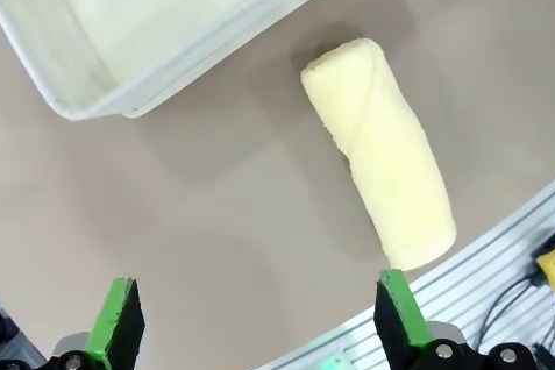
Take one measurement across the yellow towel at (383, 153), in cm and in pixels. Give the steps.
Real size ≈ 7.3 cm
Edge pixels: (351, 170), (424, 134)
Size in the image = √((424 − 351)² + (170 − 134)²) = 81 px
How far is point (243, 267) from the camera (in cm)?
44.4
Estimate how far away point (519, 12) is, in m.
0.380
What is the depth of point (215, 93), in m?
0.409
